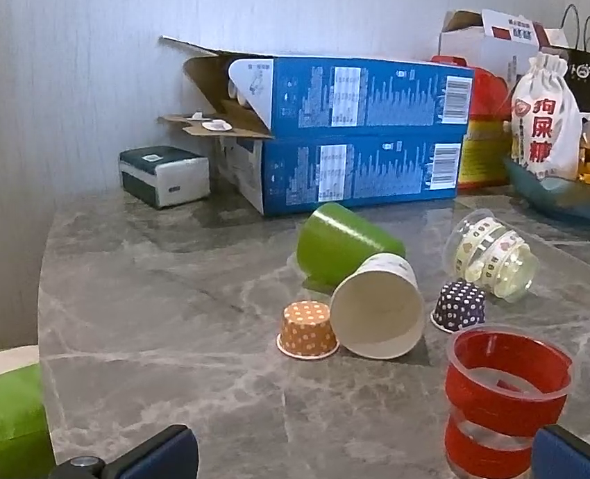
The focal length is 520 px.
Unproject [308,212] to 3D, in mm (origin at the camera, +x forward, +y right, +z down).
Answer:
(689, 18, -35)

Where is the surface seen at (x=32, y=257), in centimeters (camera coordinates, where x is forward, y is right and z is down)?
(78.2, -43.7, 1.7)

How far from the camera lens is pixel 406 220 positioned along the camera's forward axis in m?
0.668

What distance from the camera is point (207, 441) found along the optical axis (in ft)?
0.980

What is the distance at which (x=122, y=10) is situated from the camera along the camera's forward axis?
721 millimetres

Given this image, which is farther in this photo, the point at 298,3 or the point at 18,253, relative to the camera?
the point at 298,3

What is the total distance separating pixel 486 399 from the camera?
0.769ft

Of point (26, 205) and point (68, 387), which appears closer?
point (68, 387)

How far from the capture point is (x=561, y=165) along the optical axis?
64.5cm

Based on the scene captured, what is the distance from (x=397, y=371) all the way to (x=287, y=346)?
0.084 metres

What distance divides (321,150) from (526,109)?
299 millimetres

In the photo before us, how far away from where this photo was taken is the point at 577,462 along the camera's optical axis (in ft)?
0.321

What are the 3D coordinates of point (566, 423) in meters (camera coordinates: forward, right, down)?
(0.301, 0.183, 0.122)

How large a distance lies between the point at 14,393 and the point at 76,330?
12.5cm

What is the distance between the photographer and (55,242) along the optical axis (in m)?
0.608

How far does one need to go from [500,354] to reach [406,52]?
81.0 centimetres

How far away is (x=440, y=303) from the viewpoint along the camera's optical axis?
1.387ft

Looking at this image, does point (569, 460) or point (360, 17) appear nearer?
point (569, 460)

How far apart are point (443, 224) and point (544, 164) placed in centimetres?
16.8

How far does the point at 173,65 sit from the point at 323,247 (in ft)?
1.602

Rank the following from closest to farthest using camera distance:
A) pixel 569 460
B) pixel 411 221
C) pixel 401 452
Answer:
pixel 569 460, pixel 401 452, pixel 411 221

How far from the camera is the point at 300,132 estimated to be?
636 millimetres

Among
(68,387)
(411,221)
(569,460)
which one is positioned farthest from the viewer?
(411,221)
